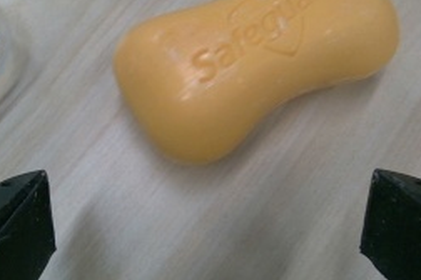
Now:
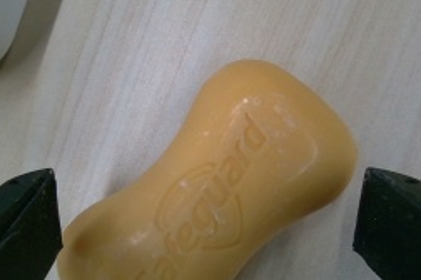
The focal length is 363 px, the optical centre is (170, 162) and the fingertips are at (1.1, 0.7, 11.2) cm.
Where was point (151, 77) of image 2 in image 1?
out of view
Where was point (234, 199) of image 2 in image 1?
[299, 18]
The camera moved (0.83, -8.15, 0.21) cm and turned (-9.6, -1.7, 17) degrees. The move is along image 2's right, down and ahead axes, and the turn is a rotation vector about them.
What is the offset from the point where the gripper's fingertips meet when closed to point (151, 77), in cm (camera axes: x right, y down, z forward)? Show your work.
In image 1: out of view, so can't triangulate
Depth ~ 13.0 cm
Right of the camera = (x - centre x) * depth / focal length = (151 - 170) * 13.0 / 363 = -0.7 cm
Down from the camera = (y - centre y) * depth / focal length = (77 - 162) * 13.0 / 363 = -3.0 cm
Offset = (right, down, depth) - fingertips = (-0.7, -3.0, 13.0) - (1.1, 0.7, 11.2) = (-1.8, -3.7, 1.8) cm
Is that point where the fingertips would close? no
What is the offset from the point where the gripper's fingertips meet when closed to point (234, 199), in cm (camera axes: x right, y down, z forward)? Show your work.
In image 1: (299, 18)
Lens distortion: small
With the camera's turn undone = (299, 18) rotated by (9.6, 1.7, -17) degrees = (262, -97)
Disparity in y = -97 - 199 = -296 px
Pixels from centre = -97 - 162 = -259 px
Depth = (focal length * move down - pixels from centre * move ahead) / disparity = (363 * (-8.15) - (-259) * 0.21) / (-296) = (-2958.45 - (-54.39)) / (-296) = -2904.06 / (-296) = 9.8 cm
Right of the camera = (x - centre x) * depth / focal length = (234 - 170) * 9.8 / 363 = 1.7 cm
Down from the camera = (y - centre y) * depth / focal length = (199 - 162) * 9.8 / 363 = 1.0 cm
Offset = (right, down, depth) - fingertips = (1.7, 1.0, 9.8) - (1.1, 0.7, 11.2) = (0.6, 0.3, -1.4) cm
Is that point where the fingertips would close? yes
